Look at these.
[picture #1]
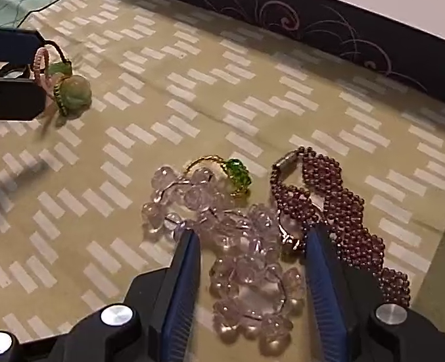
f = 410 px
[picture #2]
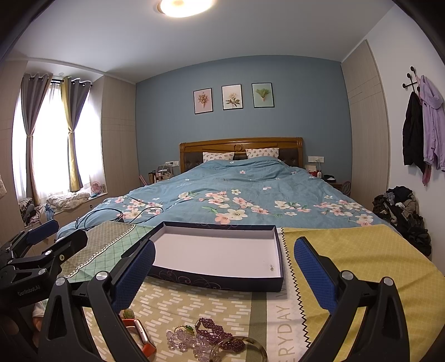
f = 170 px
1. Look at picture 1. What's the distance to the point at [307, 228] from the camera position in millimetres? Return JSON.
{"estimate_mm": 135}
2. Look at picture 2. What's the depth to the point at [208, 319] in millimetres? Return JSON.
{"estimate_mm": 184}
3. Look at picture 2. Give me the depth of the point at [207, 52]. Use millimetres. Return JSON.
{"estimate_mm": 1880}
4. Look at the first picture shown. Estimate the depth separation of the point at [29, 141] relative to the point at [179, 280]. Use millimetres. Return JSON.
{"estimate_mm": 76}
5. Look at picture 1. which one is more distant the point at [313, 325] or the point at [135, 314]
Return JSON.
{"estimate": "point at [313, 325]"}
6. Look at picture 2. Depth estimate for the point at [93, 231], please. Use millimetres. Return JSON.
{"estimate_mm": 433}
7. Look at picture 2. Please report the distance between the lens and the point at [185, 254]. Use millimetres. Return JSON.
{"estimate_mm": 345}
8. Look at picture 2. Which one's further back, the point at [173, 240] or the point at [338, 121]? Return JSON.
{"estimate": "point at [338, 121]"}
